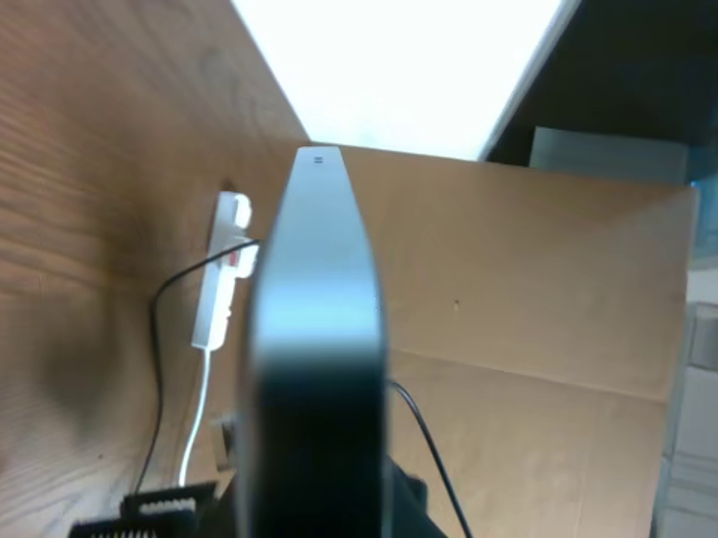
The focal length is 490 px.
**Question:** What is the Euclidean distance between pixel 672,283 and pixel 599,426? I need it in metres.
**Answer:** About 0.309 metres

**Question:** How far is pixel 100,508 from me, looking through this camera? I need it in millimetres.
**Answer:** About 465 millimetres

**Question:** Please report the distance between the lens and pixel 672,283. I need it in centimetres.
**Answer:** About 96.2 centimetres

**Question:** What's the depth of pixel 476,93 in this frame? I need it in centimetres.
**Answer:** About 74.5 centimetres

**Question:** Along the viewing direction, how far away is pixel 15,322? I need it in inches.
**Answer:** About 12.5 inches

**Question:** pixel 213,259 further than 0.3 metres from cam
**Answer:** Yes

